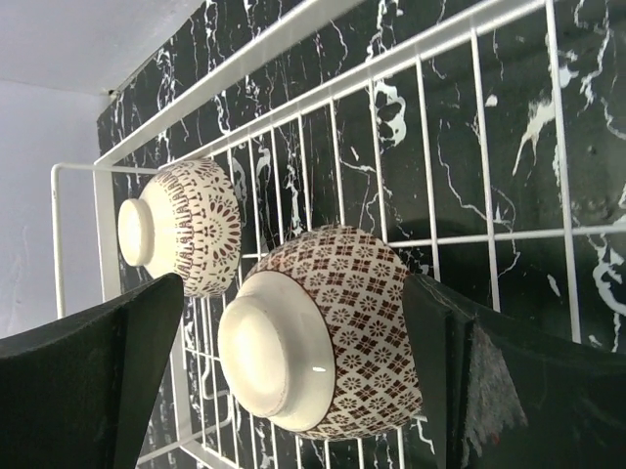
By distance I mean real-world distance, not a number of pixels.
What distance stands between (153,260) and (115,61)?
0.382 m

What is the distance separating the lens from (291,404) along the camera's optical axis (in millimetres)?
160

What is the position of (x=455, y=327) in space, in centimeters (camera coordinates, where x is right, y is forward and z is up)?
(3.7, 10.0, -2.3)

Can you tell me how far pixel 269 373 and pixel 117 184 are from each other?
0.528 m

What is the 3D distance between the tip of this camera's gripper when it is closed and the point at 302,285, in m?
0.017

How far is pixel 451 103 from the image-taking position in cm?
20.8

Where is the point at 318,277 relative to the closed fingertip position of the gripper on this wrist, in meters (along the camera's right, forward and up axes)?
(0.010, 0.017, -0.001)

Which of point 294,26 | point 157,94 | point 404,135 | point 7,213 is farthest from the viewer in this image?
point 7,213

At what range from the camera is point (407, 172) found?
23.0cm

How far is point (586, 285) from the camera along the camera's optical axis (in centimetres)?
16.9

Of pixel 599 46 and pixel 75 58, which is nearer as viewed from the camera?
pixel 599 46

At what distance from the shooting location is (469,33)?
0.154 meters

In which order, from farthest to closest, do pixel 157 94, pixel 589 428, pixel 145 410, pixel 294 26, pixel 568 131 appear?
pixel 157 94
pixel 568 131
pixel 294 26
pixel 145 410
pixel 589 428

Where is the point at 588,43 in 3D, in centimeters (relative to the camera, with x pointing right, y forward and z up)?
(11.8, 16.3, 8.3)

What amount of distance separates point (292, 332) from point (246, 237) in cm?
20.3

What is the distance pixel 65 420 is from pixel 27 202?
63.9 centimetres

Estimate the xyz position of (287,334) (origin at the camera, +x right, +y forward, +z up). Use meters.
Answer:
(-0.011, 0.157, -0.039)

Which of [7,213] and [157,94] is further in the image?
[7,213]

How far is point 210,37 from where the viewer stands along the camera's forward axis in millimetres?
376

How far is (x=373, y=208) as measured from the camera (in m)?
0.250

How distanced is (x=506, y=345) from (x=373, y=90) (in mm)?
200

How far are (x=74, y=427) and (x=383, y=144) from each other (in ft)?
0.692

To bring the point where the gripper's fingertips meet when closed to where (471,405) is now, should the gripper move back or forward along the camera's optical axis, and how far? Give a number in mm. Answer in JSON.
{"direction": "back", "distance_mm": 58}

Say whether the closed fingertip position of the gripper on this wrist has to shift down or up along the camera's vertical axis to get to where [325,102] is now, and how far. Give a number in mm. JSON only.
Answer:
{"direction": "up", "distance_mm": 92}

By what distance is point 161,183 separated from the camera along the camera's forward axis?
0.892ft

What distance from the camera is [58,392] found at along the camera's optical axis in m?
0.073

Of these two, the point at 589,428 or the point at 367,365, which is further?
the point at 367,365
